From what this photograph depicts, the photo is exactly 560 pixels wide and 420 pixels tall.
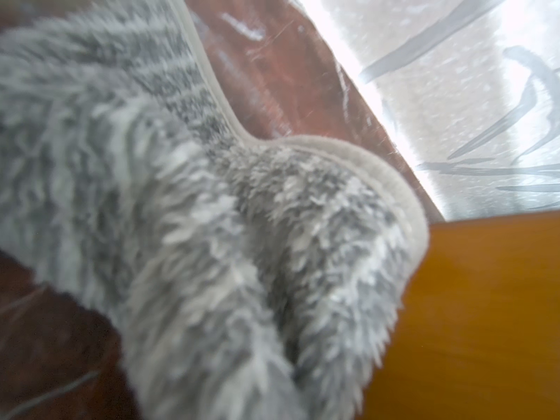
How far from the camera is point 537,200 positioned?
1.476ft

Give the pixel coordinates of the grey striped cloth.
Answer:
[196,218]

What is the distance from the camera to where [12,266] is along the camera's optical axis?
0.209 feet

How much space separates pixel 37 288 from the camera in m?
0.07

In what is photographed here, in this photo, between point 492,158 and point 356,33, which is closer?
point 356,33

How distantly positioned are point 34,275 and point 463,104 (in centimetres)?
39.4

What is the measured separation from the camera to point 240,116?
133 mm

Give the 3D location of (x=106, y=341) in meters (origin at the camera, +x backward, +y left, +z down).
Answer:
(-0.076, 0.057, 0.040)

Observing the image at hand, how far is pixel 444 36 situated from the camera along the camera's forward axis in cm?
23.0

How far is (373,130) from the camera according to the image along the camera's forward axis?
0.28m

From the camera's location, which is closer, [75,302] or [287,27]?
[75,302]

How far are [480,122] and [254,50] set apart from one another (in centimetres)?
31.9

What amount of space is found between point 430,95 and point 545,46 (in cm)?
9.4

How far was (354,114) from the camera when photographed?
24.5 centimetres

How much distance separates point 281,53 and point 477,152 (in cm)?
34.6

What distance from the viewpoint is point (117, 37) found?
0.273 feet

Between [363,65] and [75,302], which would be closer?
[75,302]

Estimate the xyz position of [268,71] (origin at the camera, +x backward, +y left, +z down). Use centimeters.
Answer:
(-15.7, 0.7, -8.7)
